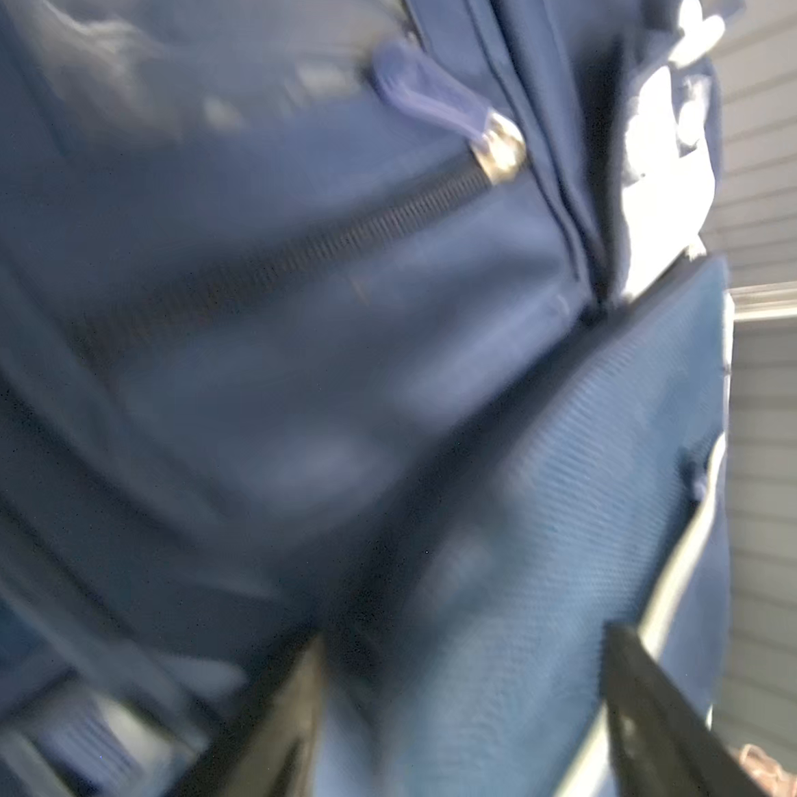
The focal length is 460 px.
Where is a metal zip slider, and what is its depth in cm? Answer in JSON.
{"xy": [411, 82], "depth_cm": 11.0}
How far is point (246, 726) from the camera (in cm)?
6.8
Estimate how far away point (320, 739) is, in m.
0.092
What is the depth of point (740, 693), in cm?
69.0
